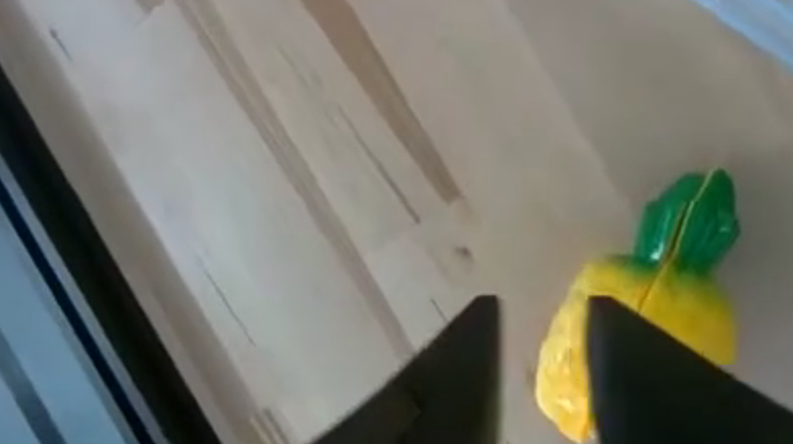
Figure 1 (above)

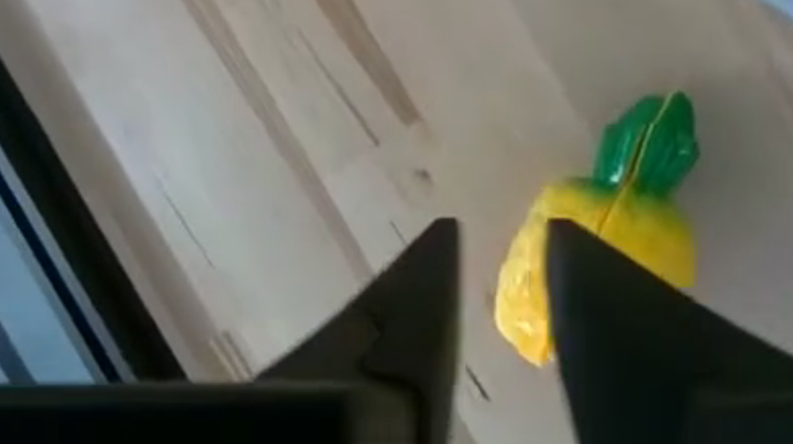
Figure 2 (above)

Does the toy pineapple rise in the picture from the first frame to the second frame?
Yes

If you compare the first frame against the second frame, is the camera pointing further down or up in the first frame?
Up

